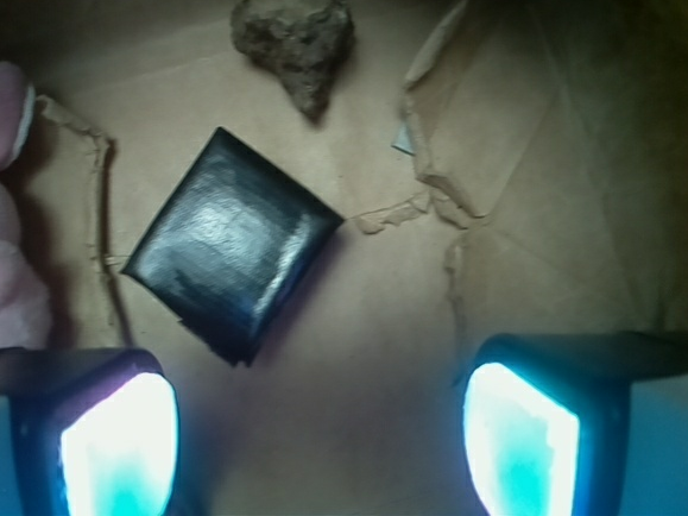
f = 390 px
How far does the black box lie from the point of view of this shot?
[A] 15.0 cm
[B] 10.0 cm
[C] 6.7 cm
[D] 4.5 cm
[B] 10.0 cm
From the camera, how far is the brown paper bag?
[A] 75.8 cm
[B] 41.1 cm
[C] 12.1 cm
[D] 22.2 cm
[C] 12.1 cm
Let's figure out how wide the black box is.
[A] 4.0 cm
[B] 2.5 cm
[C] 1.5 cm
[A] 4.0 cm
